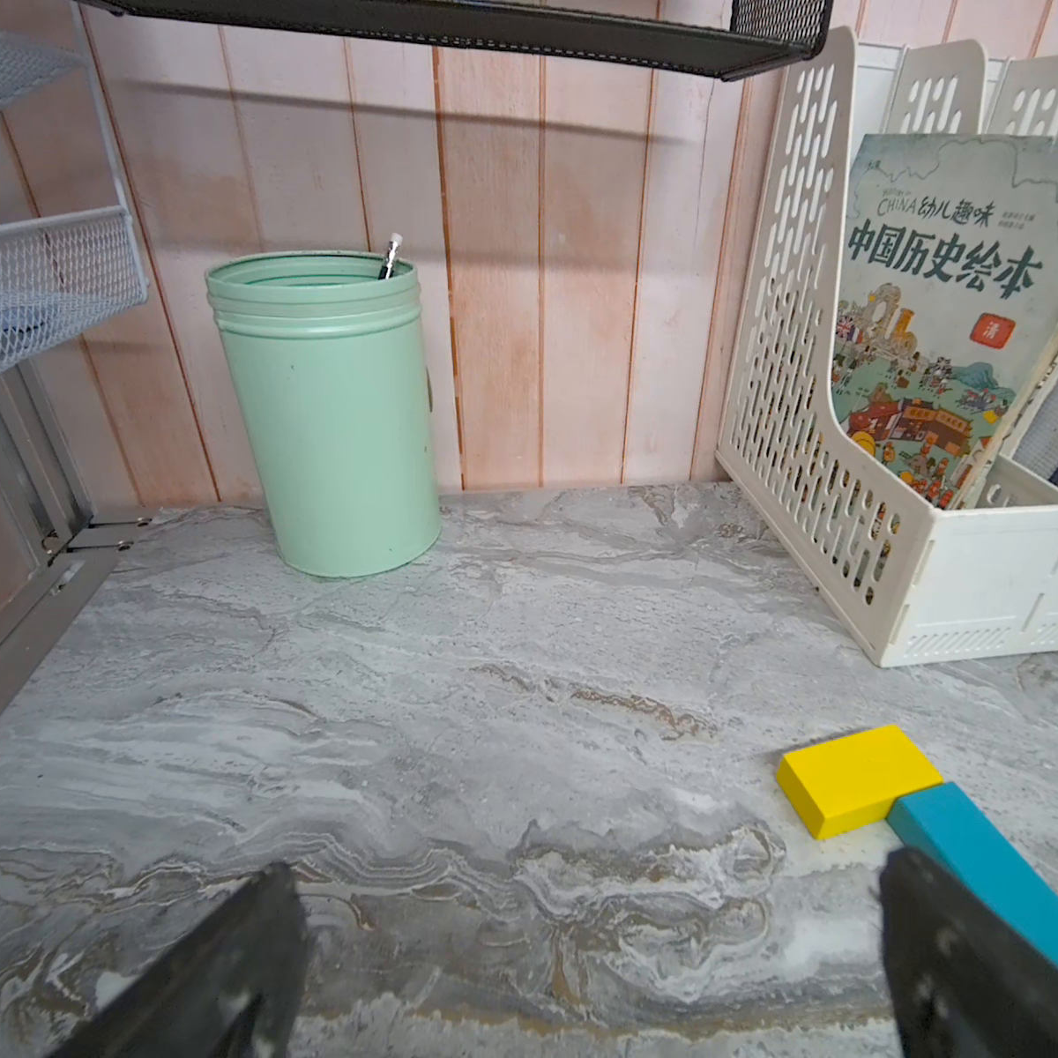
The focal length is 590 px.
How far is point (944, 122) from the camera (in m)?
0.365
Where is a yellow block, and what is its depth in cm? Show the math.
Pixel: (845, 780)
Endpoints: (790, 801), (924, 757)
Apparent span = √((924 - 790)² + (801 - 757)²) = 141 px
Physical span ≈ 6.2 cm
Distance = focal length · physical span / apparent span = 590 · 6.2 / 141 = 25.9 cm
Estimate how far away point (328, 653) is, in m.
0.311
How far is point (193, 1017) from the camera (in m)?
0.068
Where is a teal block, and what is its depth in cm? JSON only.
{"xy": [939, 821], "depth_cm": 22.9}
